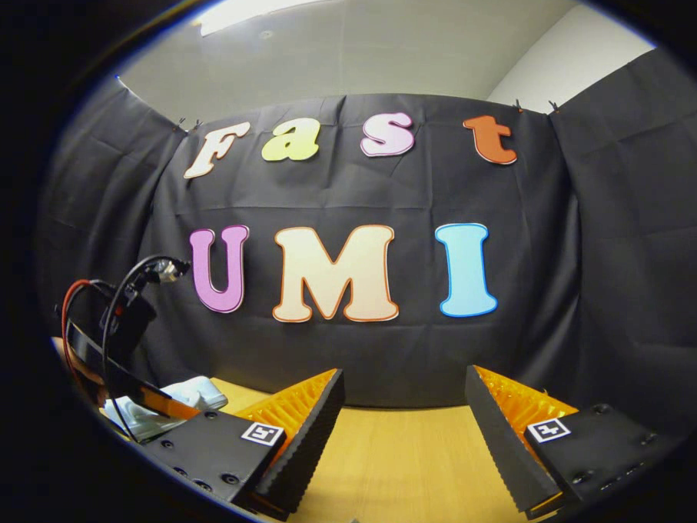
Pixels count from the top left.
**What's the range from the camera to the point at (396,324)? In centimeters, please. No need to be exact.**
69

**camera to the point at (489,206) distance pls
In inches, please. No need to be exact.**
28

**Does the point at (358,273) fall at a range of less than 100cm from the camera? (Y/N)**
Y

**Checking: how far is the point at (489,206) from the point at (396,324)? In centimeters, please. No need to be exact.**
54

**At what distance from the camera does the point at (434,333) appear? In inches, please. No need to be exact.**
26

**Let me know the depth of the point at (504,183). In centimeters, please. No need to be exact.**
71

